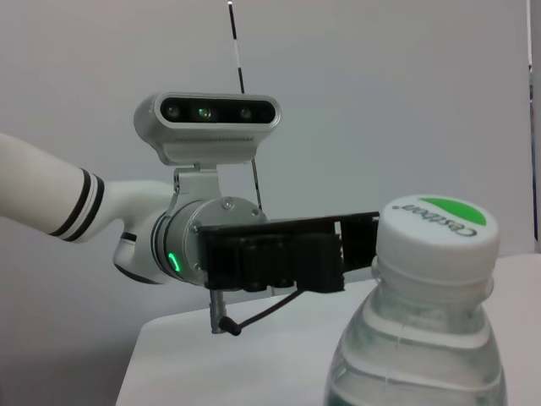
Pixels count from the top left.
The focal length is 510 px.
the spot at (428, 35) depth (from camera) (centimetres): 70.1
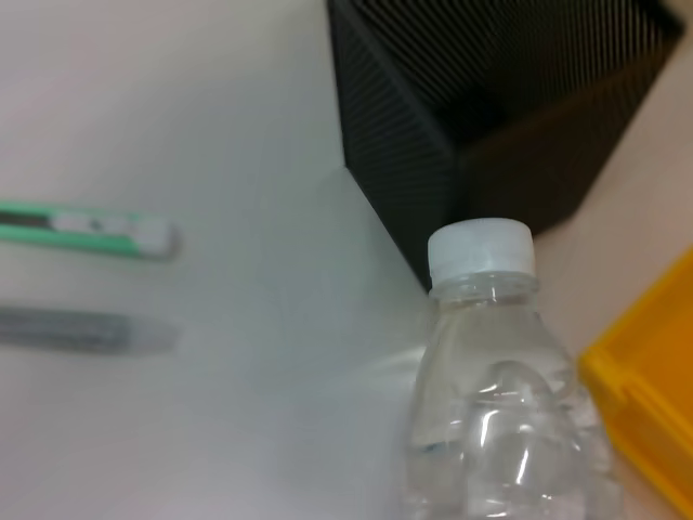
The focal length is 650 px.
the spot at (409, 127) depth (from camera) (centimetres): 19.4
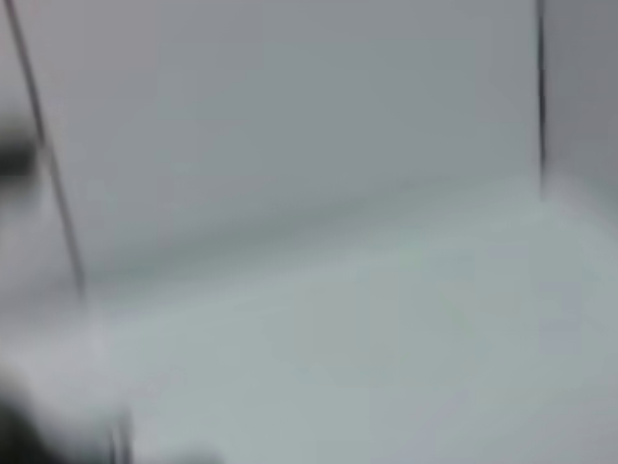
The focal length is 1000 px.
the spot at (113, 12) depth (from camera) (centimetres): 74.0
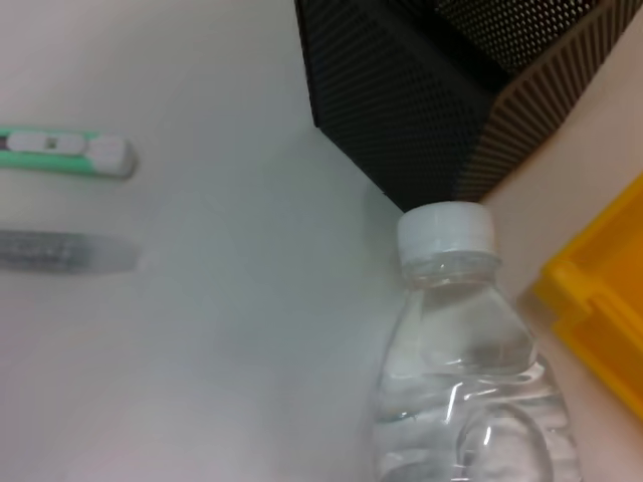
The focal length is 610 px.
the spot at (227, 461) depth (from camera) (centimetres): 21.6
